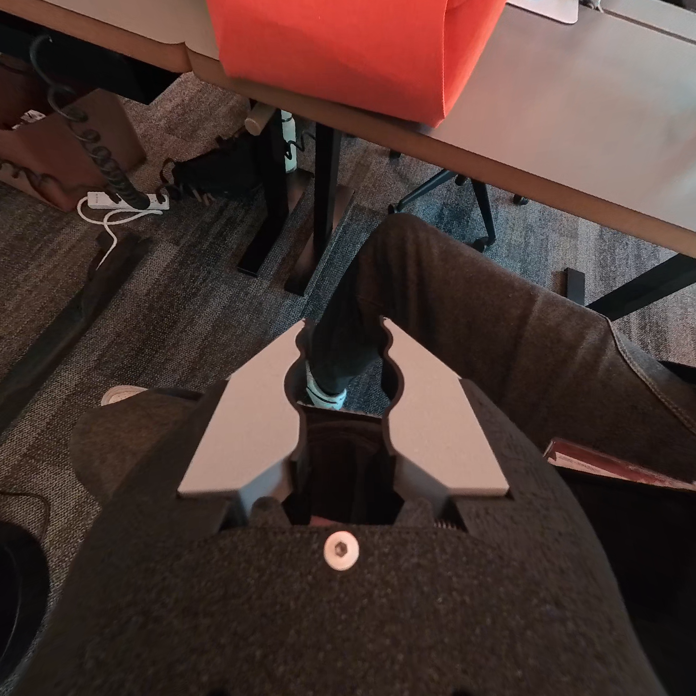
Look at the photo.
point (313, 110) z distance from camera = 39 cm
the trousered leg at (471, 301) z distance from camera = 32 cm
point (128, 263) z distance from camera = 101 cm
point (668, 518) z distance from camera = 18 cm
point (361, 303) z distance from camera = 37 cm
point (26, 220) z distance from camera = 102 cm
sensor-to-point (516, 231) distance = 131 cm
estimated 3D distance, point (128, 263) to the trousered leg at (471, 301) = 115 cm
